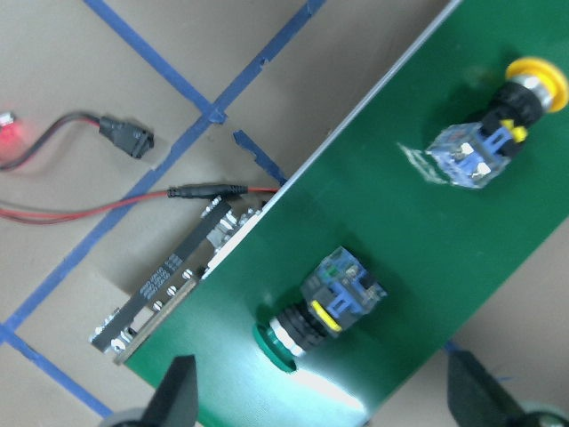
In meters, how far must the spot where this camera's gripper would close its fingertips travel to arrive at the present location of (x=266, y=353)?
0.11

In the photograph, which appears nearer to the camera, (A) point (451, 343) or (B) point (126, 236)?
(B) point (126, 236)

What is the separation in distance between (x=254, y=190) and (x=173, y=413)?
217 mm

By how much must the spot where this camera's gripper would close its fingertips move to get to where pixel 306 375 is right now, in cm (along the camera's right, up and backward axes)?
(0.0, -4.8, -11.1)

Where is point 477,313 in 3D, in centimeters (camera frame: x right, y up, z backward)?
(16.5, -8.5, -35.6)

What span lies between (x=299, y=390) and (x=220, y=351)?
5.9 cm

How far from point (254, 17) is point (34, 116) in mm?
178

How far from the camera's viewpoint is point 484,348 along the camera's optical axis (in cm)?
36.2

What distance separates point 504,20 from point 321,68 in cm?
12.5

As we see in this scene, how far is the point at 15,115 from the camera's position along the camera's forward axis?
301mm

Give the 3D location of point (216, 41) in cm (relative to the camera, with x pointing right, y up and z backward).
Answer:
(-5.2, 12.9, -30.5)

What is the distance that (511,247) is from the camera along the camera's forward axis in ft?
0.88

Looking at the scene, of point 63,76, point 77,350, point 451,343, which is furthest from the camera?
point 451,343

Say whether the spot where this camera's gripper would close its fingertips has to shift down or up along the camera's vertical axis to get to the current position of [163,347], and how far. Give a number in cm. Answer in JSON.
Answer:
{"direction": "down", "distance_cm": 2.6}

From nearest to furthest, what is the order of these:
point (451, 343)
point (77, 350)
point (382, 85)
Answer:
point (382, 85) → point (77, 350) → point (451, 343)

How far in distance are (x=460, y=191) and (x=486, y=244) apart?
4.0 cm

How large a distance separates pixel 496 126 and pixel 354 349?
161mm

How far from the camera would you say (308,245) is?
0.846ft

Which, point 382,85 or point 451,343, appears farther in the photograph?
point 451,343

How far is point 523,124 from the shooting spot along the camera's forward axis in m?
0.24

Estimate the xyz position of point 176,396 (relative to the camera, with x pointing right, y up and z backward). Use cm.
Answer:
(-3.2, -5.3, -12.1)

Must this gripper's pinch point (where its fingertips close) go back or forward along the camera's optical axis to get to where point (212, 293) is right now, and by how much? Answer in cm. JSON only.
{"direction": "forward", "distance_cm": 9.7}

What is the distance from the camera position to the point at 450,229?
0.863 feet

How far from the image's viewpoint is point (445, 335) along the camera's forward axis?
27.4cm

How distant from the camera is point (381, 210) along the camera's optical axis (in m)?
0.26

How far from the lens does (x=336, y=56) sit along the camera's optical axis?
315 mm

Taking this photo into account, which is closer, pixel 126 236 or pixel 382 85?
pixel 382 85
